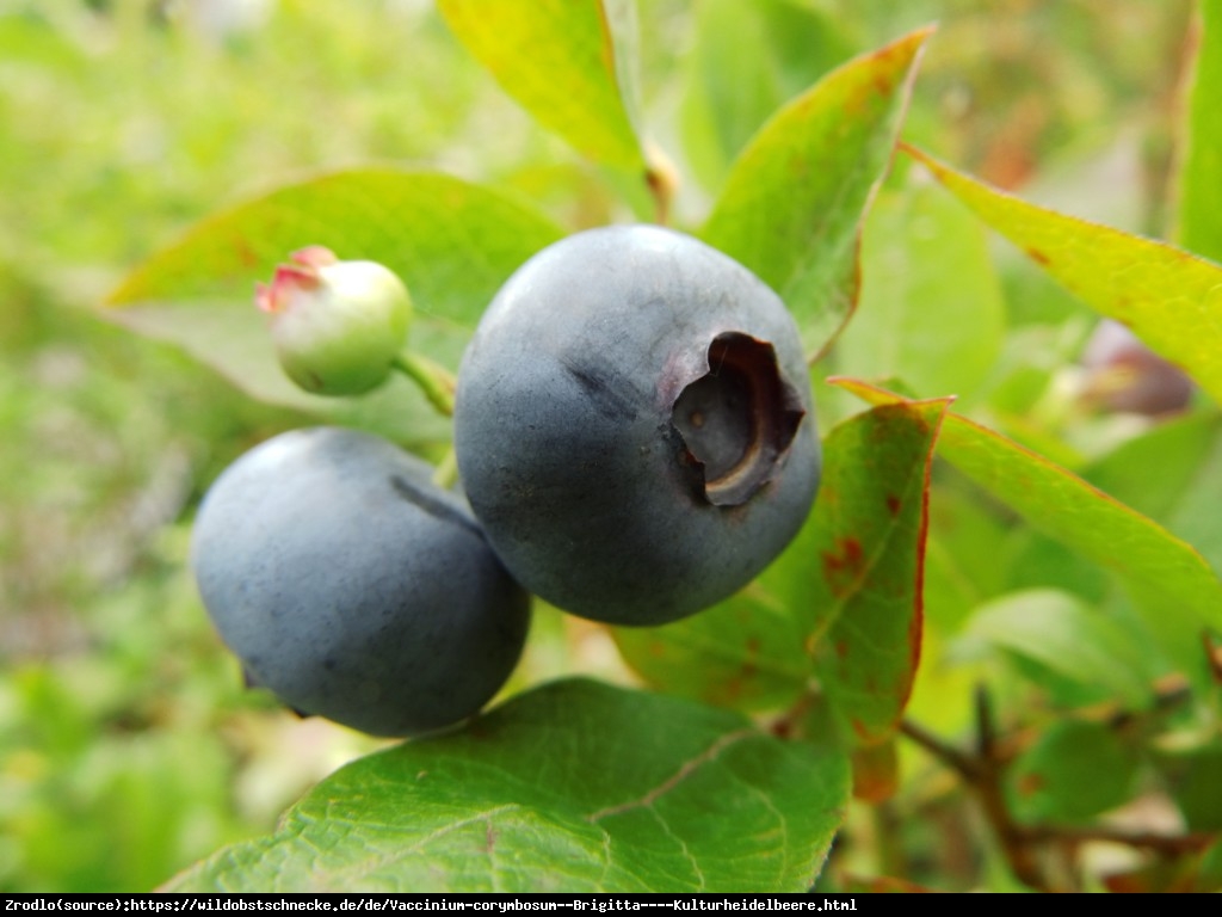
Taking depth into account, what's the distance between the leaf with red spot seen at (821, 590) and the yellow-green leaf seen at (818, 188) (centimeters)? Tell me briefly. Estimated: 2.0 cm.
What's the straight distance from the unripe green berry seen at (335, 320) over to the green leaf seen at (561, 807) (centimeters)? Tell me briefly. Close to 2.4 cm.
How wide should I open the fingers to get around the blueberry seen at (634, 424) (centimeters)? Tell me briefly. About 1.6 cm, judging by the image.
